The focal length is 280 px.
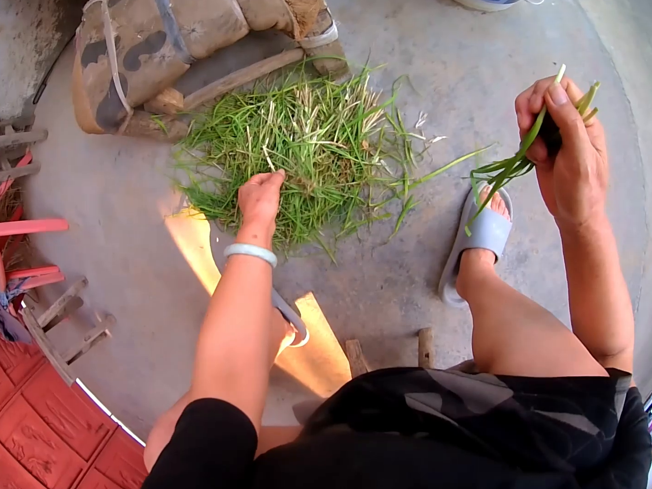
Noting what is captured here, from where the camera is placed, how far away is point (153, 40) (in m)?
0.248

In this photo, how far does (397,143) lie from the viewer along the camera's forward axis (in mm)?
484

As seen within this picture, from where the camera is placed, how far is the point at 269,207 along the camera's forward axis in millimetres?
407

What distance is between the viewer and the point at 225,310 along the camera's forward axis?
0.298m

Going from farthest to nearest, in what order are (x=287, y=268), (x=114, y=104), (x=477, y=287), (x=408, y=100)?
1. (x=287, y=268)
2. (x=408, y=100)
3. (x=477, y=287)
4. (x=114, y=104)

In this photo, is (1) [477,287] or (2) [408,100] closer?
(1) [477,287]

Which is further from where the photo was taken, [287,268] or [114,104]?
[287,268]

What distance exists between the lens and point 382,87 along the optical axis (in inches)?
17.51

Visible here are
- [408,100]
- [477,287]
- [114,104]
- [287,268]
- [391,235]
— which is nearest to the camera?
[114,104]

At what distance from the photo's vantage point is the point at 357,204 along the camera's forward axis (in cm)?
54.2

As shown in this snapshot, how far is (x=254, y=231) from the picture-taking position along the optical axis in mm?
380

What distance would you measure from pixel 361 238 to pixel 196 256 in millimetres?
406

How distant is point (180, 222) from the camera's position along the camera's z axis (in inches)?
24.54

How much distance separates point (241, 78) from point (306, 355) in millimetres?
662

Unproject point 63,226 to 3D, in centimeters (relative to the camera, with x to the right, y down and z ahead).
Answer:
(-96.7, -7.3, 70.5)

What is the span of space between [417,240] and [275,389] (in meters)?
0.641

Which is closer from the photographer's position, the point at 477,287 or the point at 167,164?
the point at 477,287

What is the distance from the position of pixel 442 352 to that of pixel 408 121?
1.806 ft

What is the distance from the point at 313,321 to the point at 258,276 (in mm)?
361

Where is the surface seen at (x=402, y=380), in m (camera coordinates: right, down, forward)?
(0.088, 0.151, 0.280)

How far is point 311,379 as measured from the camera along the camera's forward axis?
73.2 cm

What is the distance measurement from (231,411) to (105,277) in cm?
84.7

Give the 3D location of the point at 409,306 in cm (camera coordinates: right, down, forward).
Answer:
(19.1, 13.9, 61.7)
